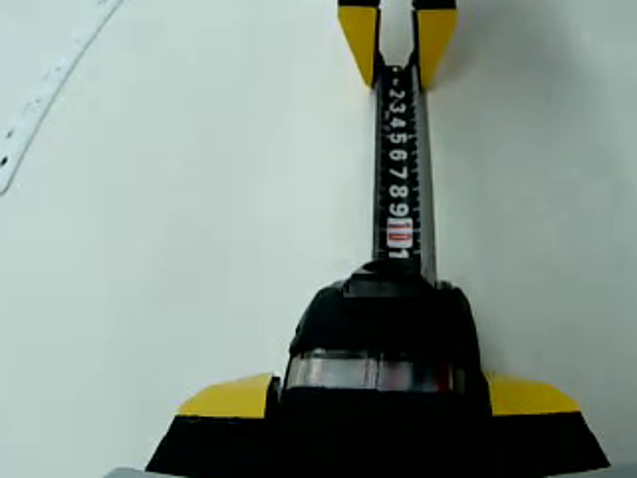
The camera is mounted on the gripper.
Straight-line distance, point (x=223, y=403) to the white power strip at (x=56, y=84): 0.38 m.
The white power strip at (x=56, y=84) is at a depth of 0.33 m.
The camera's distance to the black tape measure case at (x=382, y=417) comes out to 0.08 m.
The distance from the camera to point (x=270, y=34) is 0.28 m.
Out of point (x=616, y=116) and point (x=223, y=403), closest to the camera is point (x=223, y=403).
